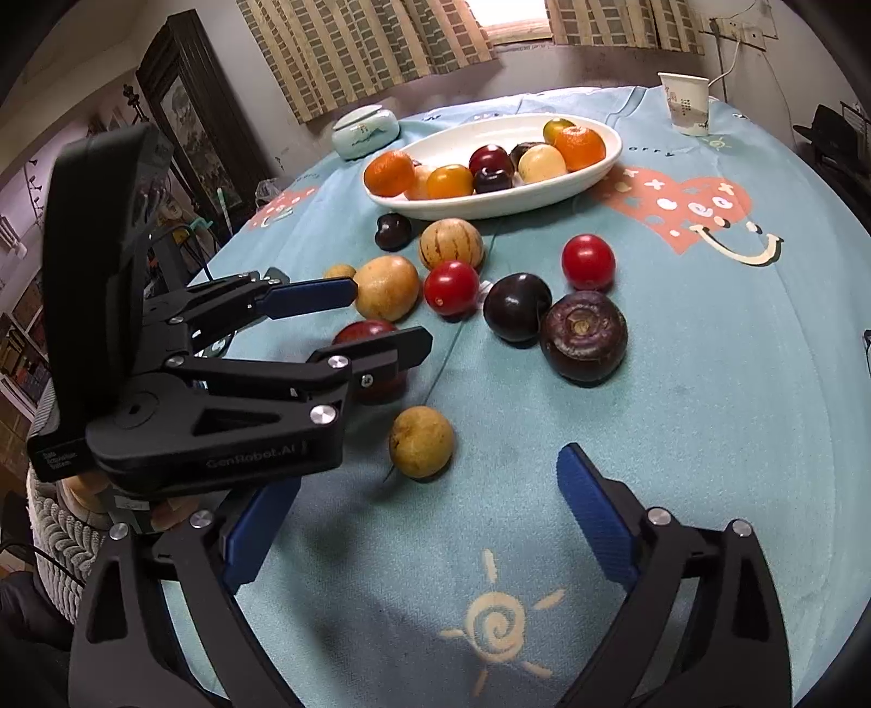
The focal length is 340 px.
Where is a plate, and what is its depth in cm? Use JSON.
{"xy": [452, 146], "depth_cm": 36.2}
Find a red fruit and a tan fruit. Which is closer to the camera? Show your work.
Red fruit: pixel (588, 259), depth ≈ 15.4 cm
Tan fruit: pixel (449, 239), depth ≈ 19.0 cm
Depths: 15.4 < 19.0
Closer to the camera: red fruit
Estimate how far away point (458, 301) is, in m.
0.178
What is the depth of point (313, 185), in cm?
53.3
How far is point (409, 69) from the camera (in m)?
0.790
